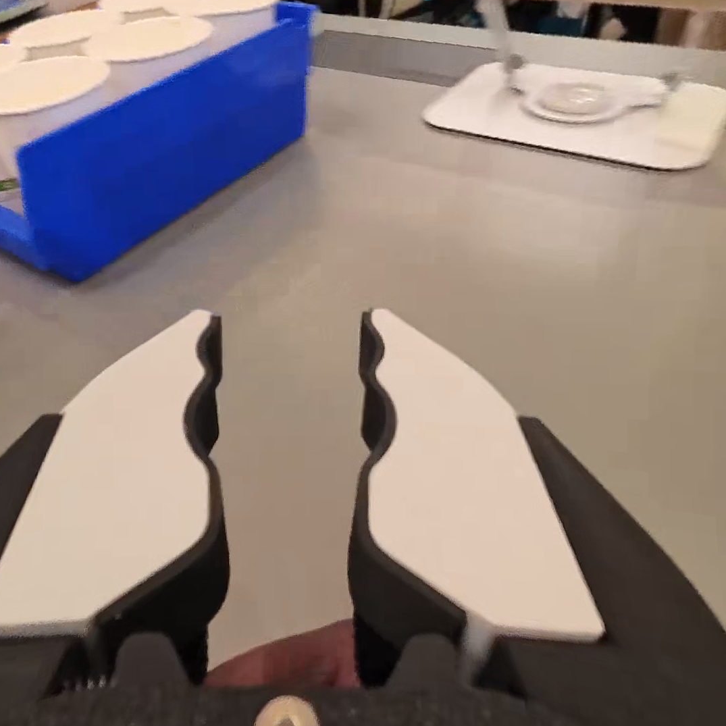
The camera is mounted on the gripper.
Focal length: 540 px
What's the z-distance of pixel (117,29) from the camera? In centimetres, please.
About 38.1 centimetres.
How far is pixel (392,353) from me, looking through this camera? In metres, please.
About 0.110 metres.
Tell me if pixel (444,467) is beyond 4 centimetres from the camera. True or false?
True.
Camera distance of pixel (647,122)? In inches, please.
About 19.0 inches.
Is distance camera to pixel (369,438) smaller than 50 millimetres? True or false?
False.
